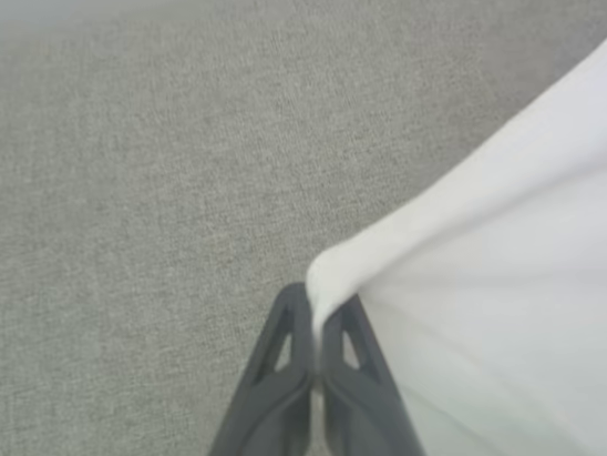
Operator: What's the camera depth reading for point column 178, row 198? Reply in plain English.
Robot: Point column 178, row 198 has a depth from the camera of 0.226 m.
Operator: What's the camera depth reading for point column 171, row 203? Reply in plain English.
Robot: Point column 171, row 203 has a depth from the camera of 0.226 m.
Operator: What's the camera depth reading for point column 181, row 54? Reply in plain English.
Robot: Point column 181, row 54 has a depth from the camera of 0.271 m.
Operator: What's the camera depth reading for point column 124, row 334? Reply in plain English.
Robot: Point column 124, row 334 has a depth from the camera of 0.201 m.
